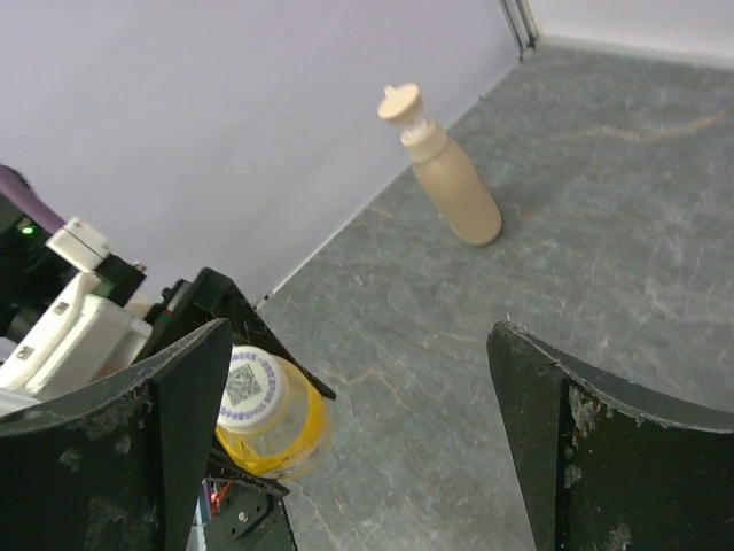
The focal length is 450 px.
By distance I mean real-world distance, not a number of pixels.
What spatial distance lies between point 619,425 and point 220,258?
0.766 meters

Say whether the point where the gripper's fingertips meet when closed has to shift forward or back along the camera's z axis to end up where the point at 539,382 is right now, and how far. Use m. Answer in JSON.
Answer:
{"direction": "back", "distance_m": 0.042}

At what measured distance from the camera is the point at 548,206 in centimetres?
53.4

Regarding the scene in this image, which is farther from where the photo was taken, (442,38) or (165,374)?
(442,38)

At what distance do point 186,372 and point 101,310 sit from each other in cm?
8.1

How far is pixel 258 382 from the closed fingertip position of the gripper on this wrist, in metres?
0.043

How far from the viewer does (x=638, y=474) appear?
0.227 ft

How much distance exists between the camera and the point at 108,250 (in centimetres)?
18.0

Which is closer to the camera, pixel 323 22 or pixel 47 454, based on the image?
pixel 47 454

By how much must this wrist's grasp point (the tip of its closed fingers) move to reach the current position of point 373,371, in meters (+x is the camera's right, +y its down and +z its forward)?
(0.012, 0.097, 0.397)

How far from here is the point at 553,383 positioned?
0.099 meters

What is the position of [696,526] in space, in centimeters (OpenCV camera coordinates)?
(4.6, 3.4, 6.1)

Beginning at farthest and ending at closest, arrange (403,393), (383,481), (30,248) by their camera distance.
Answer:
(403,393) → (383,481) → (30,248)

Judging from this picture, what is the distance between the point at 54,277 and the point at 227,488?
1.343 feet

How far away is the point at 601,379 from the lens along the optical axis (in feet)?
0.308

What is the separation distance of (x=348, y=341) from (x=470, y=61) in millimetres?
535

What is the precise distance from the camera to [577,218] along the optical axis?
1.644 ft

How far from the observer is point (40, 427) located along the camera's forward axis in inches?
2.65

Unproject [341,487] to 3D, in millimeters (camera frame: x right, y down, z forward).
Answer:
(-26, 226, 482)

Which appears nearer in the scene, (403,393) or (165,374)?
(165,374)

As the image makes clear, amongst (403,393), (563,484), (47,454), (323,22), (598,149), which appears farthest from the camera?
(323,22)

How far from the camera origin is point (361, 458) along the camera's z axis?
48.8cm

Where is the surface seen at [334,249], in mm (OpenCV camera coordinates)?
(-50, -45, 736)

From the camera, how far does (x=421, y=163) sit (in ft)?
1.593

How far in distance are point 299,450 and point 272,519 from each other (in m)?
0.362

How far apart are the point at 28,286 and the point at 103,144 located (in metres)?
0.483

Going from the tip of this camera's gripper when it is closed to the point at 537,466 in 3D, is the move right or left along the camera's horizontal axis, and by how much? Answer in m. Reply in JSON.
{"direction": "right", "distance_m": 0.044}
